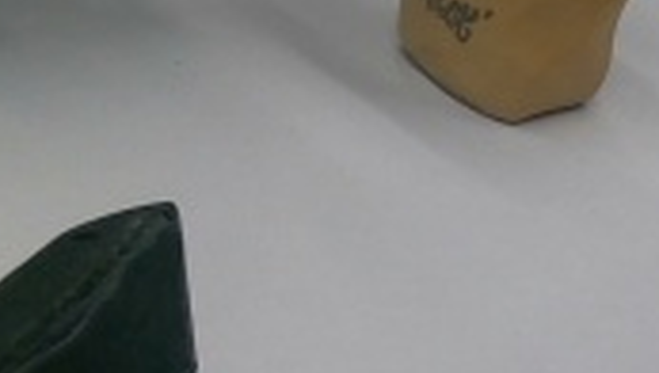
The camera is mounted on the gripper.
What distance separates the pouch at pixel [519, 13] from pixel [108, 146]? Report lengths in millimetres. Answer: 136 mm
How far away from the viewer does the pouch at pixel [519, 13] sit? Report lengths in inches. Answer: 10.7 in
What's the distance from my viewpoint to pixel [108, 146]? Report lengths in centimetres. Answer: 26.0 cm
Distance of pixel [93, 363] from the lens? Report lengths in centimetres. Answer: 7.3 cm
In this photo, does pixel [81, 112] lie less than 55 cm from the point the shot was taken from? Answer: Yep
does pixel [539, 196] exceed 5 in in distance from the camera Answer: Yep
